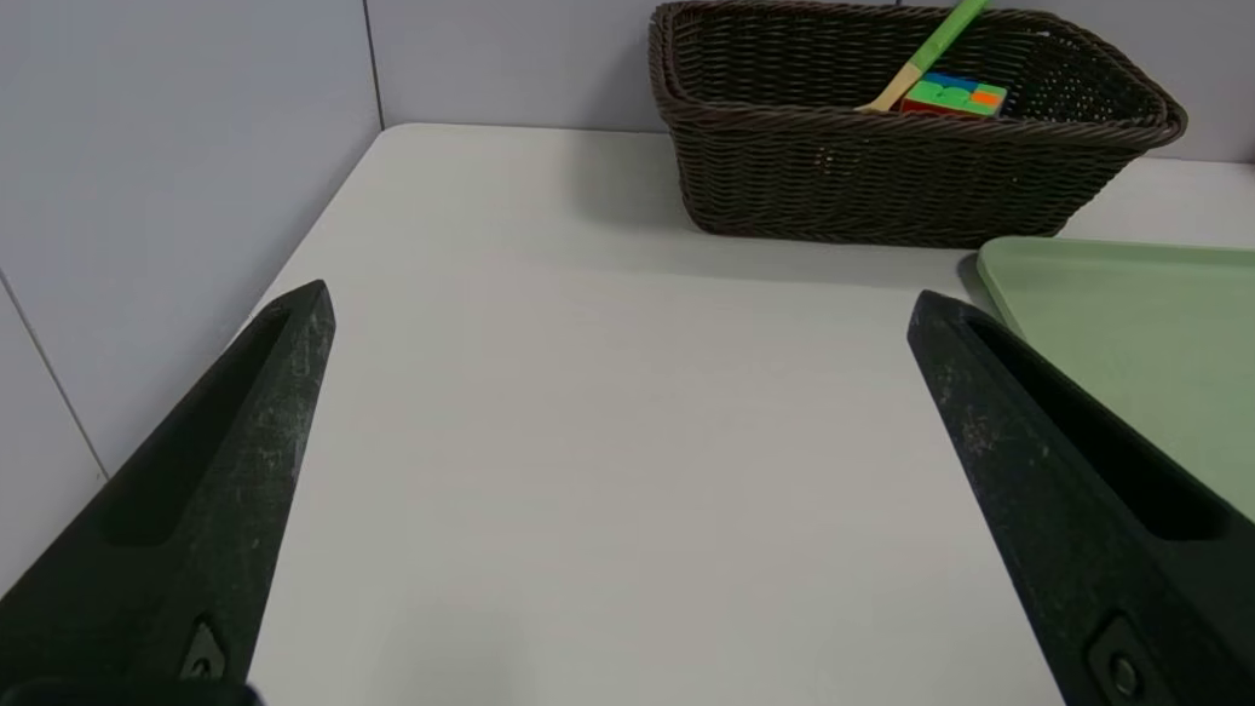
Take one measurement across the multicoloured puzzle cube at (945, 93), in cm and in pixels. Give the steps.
Actual span: about 6.2 cm
Edge pixels: (907, 92), (1004, 97)
Span in the image = sqrt((1004 - 907)^2 + (97 - 92)^2) = 97 px
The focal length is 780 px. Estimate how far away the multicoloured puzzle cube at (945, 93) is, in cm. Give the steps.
Depth = focal length * actual span / span in the image = 780 * 6.2 / 97 = 49.9 cm
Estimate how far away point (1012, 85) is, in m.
0.56
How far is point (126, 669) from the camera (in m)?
0.06
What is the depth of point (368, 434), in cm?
37.2
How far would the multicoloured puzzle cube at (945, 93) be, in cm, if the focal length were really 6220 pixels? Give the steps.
Depth = focal length * actual span / span in the image = 6220 * 6.2 / 97 = 397.6 cm
